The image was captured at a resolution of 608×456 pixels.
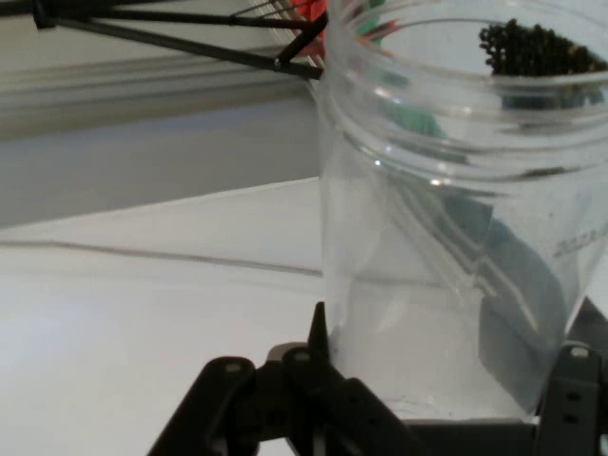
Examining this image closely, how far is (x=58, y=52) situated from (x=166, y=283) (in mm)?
697

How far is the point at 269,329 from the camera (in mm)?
694

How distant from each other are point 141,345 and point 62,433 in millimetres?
122

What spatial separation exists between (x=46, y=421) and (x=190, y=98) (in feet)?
1.986

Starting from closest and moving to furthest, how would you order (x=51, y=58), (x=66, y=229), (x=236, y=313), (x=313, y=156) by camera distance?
1. (x=236, y=313)
2. (x=66, y=229)
3. (x=313, y=156)
4. (x=51, y=58)

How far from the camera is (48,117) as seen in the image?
0.985m

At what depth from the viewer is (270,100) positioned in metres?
1.052

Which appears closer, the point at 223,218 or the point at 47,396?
the point at 47,396

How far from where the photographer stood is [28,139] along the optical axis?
96.8 cm

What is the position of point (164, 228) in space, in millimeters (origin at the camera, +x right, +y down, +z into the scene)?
(-195, 0, 807)

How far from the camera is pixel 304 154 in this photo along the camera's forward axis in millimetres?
937

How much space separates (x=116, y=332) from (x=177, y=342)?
7.5 centimetres

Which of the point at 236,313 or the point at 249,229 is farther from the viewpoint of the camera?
the point at 249,229

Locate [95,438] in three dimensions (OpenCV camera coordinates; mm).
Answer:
(-214, 216, 597)

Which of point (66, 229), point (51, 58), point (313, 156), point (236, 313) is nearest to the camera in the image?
point (236, 313)

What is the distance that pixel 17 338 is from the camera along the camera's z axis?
677mm

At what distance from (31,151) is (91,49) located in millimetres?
329

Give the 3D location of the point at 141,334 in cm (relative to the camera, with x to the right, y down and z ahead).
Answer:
(-19.2, 12.6, 68.3)

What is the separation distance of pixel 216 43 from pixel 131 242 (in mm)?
581

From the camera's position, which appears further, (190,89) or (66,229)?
(190,89)

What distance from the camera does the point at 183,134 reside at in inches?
38.25

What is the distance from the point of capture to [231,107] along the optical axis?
40.64 inches

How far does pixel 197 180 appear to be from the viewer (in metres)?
0.884
